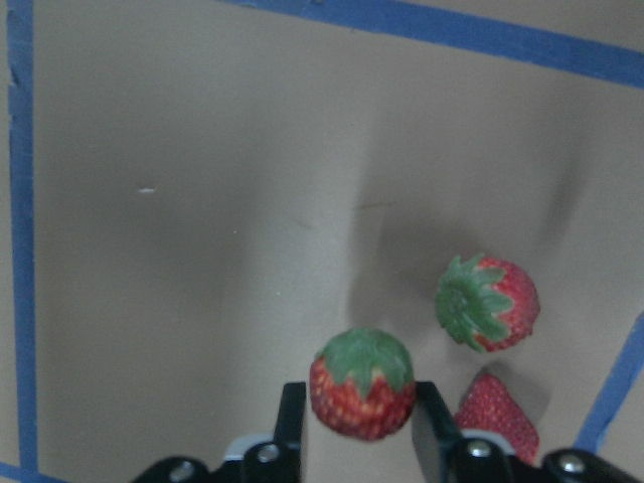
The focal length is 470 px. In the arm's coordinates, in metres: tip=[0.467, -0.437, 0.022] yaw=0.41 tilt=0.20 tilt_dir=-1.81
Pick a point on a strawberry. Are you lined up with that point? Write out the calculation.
Strawberry: pixel (363, 384)
Spot straight below the gripper: (359, 411)
Offset right in the image ≈ 0.002 m
Offset up in the image ≈ 0.019 m
Image right, in the arm's axes = (cos(yaw), sin(yaw)) = (cos(0.41), sin(0.41)) = (0.917, 0.399)
Image up, in the arm's axes = (-sin(yaw), cos(yaw)) = (-0.399, 0.917)
Move = offset right × image right + offset up × image up = 0.002 × (0.917, 0.399) + 0.019 × (-0.399, 0.917) = (-0.006, 0.018) m
New position = tip + move = (0.467, -0.437) + (-0.006, 0.018) = (0.461, -0.419) m
Length of the move = √((-0.006)² + 0.018²) = 0.019 m
Lined up (within 0.02 m)? 0.019 < 0.02, so yes
